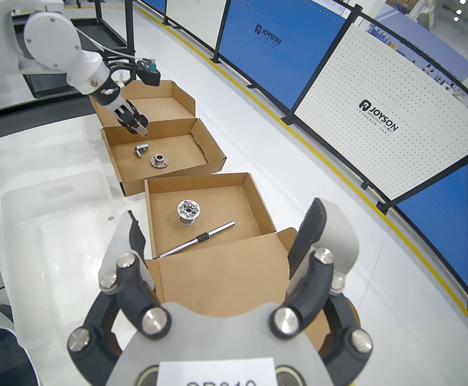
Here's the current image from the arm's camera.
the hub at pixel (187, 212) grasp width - 5.4 cm
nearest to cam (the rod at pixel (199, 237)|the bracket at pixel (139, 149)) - the rod
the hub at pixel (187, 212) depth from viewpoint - 45.3 cm
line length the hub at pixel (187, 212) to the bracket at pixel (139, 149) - 26.4 cm
